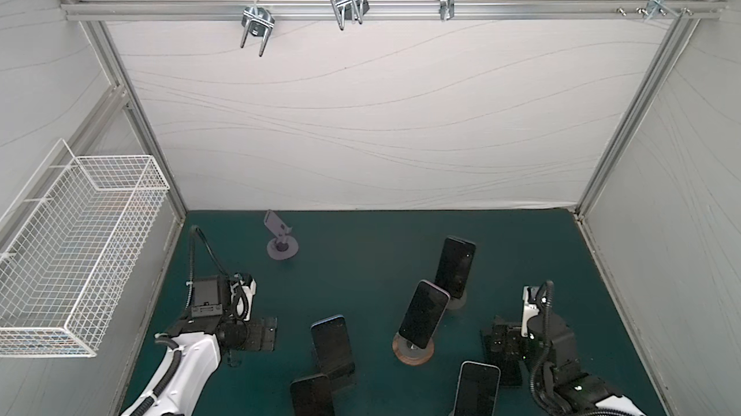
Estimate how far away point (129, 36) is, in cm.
89.2
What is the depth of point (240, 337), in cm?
76.5
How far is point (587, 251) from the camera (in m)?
1.17
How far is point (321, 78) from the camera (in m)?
0.96
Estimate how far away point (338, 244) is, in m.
1.15
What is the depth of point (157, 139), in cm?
108.0
